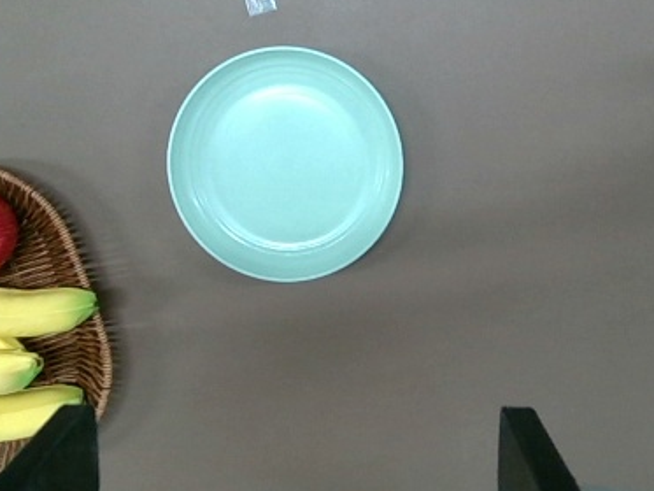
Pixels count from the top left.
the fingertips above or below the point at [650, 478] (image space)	above
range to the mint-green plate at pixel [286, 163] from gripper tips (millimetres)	427
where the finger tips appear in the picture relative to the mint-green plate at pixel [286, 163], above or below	below
